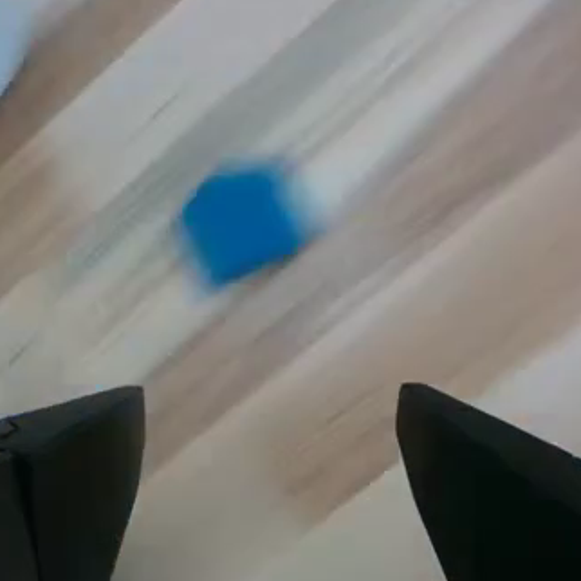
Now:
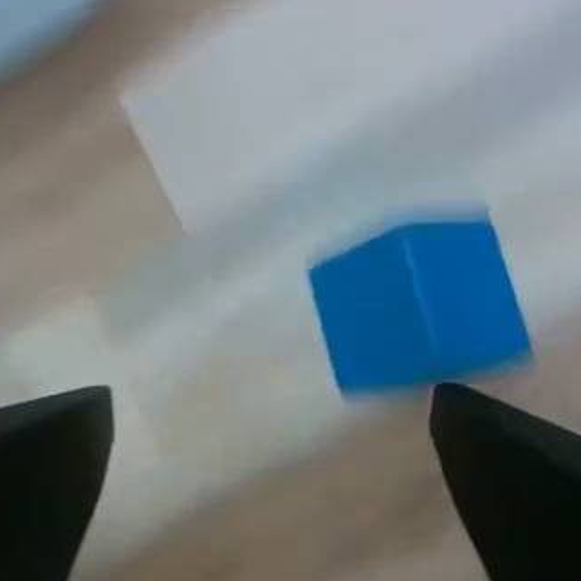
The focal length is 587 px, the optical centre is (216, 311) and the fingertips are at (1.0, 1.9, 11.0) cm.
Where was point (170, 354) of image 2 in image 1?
[97, 295]
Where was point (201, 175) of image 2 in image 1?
[100, 175]
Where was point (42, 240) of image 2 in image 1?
[3, 240]
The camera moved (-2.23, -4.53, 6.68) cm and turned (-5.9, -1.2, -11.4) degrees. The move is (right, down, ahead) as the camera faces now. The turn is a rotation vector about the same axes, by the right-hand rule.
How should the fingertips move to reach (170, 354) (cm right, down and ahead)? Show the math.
Same point in image 1: (97, 295)
Lens distortion: small
Without the rotation = (97, 295) rotated by (5.9, 1.2, 11.4) degrees = (120, 212)
Parallax in y = 212 - 354 = -142 px
Pixels from centre = 212 - 311 = -99 px
Depth = (focal length * move down - pixels from centre * move ahead) / parallax = (587 * (-4.53) - (-99) * 6.68) / (-142) = (-2659.11 - (-661.32)) / (-142) = -1997.79 / (-142) = 14.1 cm
Right of the camera = (x - centre x) * depth / focal length = (170 - 216) * 14.1 / 587 = -1.1 cm
Down from the camera = (y - centre y) * depth / focal length = (354 - 311) * 14.1 / 587 = 1.0 cm
From the fingertips = (right, down, depth) - fingertips = (-1.1, 1.0, 14.1) - (1.0, 1.9, 11.0) = (-2.1, -0.9, 3.1) cm
Between the fingers? no
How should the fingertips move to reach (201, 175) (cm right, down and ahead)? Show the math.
Same point in image 1: (100, 175)
Lens distortion: small
Without the rotation = (100, 175) rotated by (5.9, 1.2, 11.4) degrees = (145, 91)
Parallax in y = 91 - 175 = -84 px
Pixels from centre = 91 - 311 = -220 px
Depth = (focal length * move down - pixels from centre * move ahead) / parallax = (587 * (-4.53) - (-220) * 6.68) / (-84) = (-2659.11 - (-1469.6)) / (-84) = -1189.51 / (-84) = 14.2 cm
Right of the camera = (x - centre x) * depth / focal length = (201 - 216) * 14.2 / 587 = -0.4 cm
Down from the camera = (y - centre y) * depth / focal length = (175 - 311) * 14.2 / 587 = -3.3 cm
From the fingertips = (right, down, depth) - fingertips = (-0.4, -3.3, 14.2) - (1.0, 1.9, 11.0) = (-1.4, -5.2, 3.2) cm
Between the fingers? no
